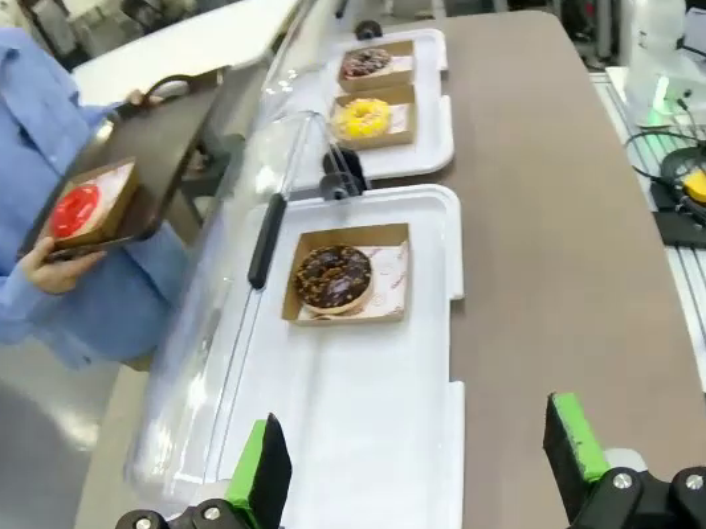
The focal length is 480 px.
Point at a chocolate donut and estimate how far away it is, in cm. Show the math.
Location: (333, 281)
Opposite edges: (294, 279), (371, 279)
Span in the image = 371 − 294 = 77 px
Physical span ≈ 9.1 cm
Distance from the camera = focal length × physical span ÷ span in the image = 480 × 9.1 ÷ 77 = 56.7 cm
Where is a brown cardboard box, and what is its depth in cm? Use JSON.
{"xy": [400, 49], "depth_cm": 88.0}
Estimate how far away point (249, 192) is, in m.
0.425
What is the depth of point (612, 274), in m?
0.501
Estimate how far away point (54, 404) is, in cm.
171.1
